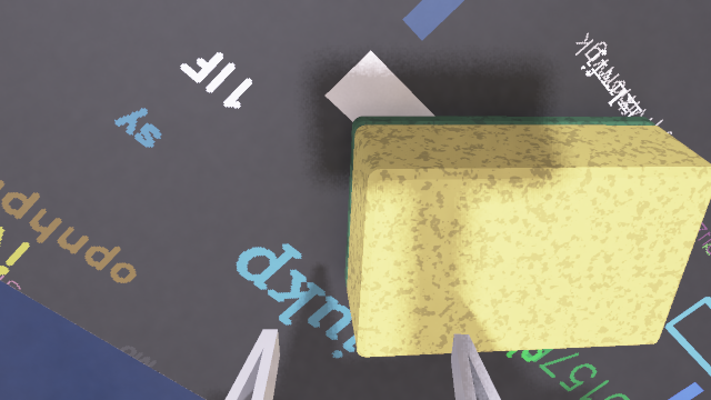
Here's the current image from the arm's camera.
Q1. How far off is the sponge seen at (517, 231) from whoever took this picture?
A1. 16.5 centimeters

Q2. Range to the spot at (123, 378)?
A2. 129.0 centimeters

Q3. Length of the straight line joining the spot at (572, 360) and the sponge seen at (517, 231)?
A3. 10.6 centimeters

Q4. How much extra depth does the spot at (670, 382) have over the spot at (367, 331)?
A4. 8.2 centimeters

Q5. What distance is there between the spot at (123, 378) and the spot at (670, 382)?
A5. 123.3 centimeters

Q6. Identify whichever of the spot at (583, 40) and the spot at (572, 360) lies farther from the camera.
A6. the spot at (572, 360)

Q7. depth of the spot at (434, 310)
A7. 17.4 centimeters

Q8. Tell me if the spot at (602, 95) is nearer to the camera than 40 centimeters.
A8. yes

